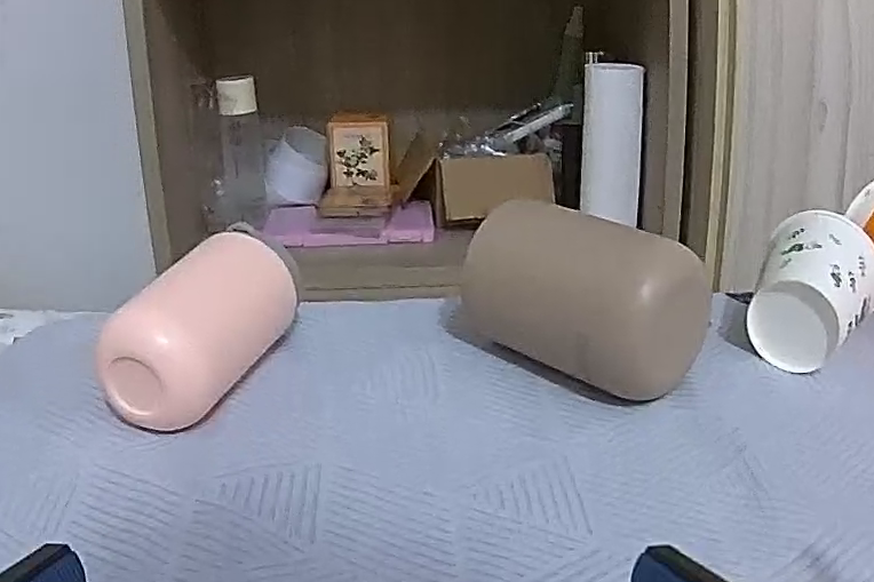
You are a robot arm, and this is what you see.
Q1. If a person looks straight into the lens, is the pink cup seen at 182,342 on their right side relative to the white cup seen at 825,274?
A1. yes

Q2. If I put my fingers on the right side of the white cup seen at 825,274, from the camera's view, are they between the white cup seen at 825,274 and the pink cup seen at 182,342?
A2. no

